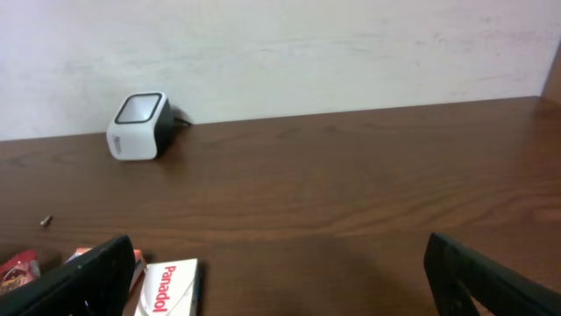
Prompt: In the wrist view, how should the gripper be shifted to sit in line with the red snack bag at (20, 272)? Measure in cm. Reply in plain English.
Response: For the TCP to aim directly at the red snack bag at (20, 272), the required in-plane correction is 24 centimeters to the left and 14 centimeters down.

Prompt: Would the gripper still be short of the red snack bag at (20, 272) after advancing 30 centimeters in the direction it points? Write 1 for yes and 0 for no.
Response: 0

